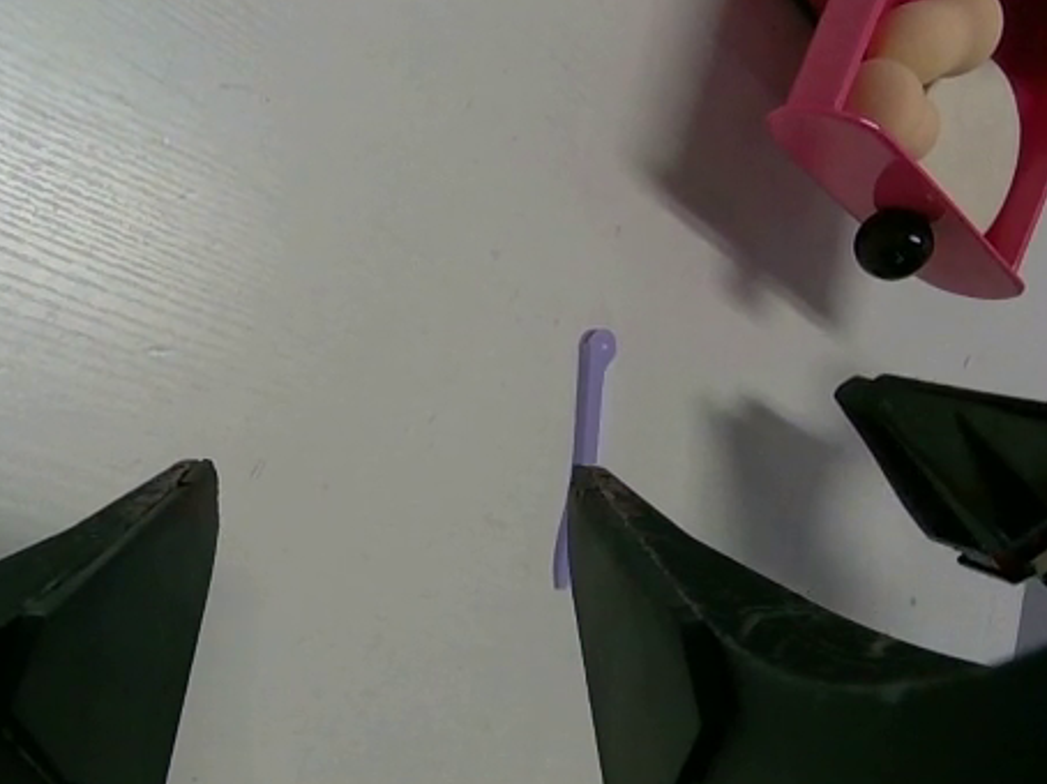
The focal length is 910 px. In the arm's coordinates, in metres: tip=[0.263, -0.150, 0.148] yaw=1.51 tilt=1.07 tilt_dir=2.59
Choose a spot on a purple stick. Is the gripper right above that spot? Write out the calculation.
Purple stick: pixel (600, 347)
Going straight down, the gripper lands at: (94, 440)
Error right in the image ≈ 0.203 m
Error up in the image ≈ 0.031 m
Image right, in the arm's axes = (cos(yaw), sin(yaw)) = (cos(1.51), sin(1.51)) = (0.061, 0.998)
Image up, in the arm's axes = (-sin(yaw), cos(yaw)) = (-0.998, 0.061)
Move = error right × image right + error up × image up = 0.203 × (0.061, 0.998) + 0.031 × (-0.998, 0.061) = (-0.019, 0.204) m
Target = tip + move = (0.263, -0.150) + (-0.019, 0.204) = (0.244, 0.054) m
Length of the move = √((-0.019)² + 0.204²) = 0.205 m
Lined up (within 0.02 m)? 0.205 ≥ 0.02, so no
